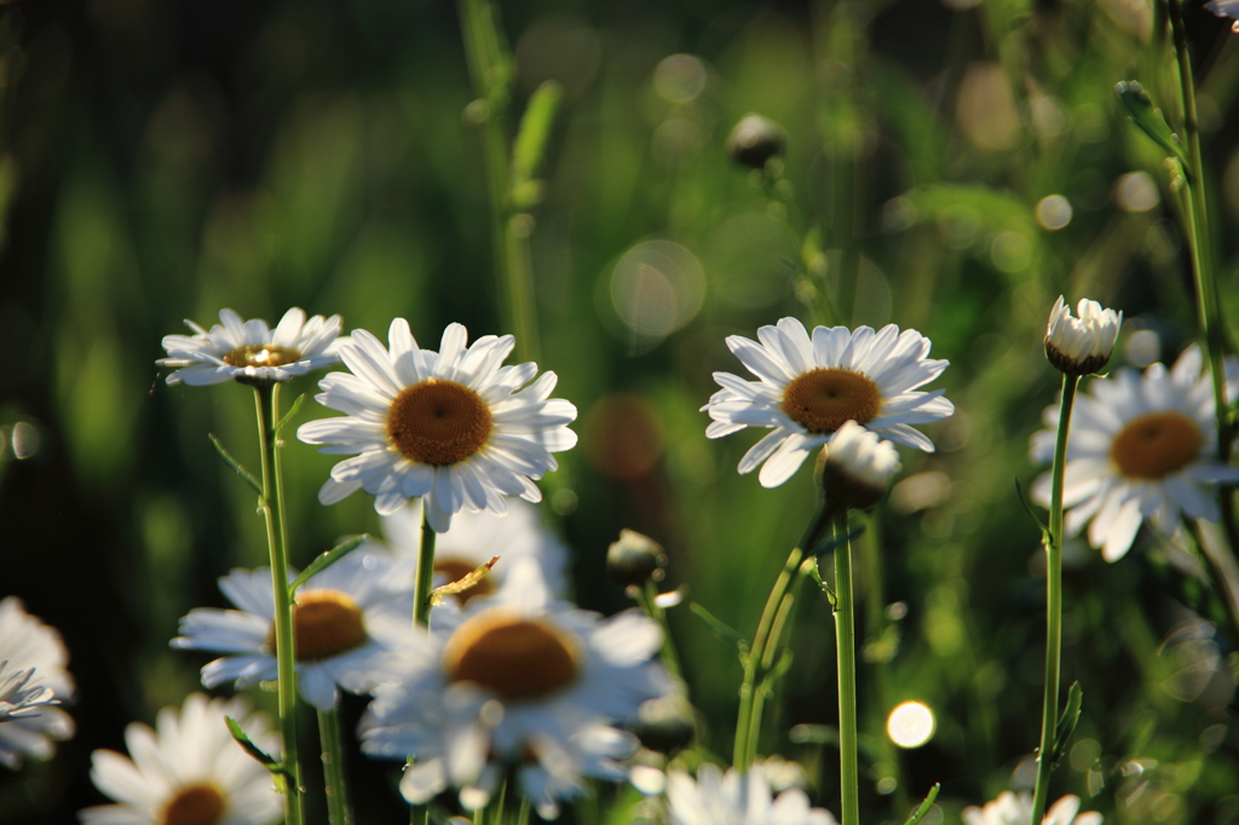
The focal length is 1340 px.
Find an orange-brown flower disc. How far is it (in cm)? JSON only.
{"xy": [511, 656], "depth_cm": 18.2}
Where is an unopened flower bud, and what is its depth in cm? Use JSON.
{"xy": [858, 467], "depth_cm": 21.0}
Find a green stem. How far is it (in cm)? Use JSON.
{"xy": [768, 641], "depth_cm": 24.0}
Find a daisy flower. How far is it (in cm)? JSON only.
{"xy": [516, 699], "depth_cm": 18.1}
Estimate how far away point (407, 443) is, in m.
0.224
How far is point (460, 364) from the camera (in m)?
0.239
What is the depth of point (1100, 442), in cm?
29.3
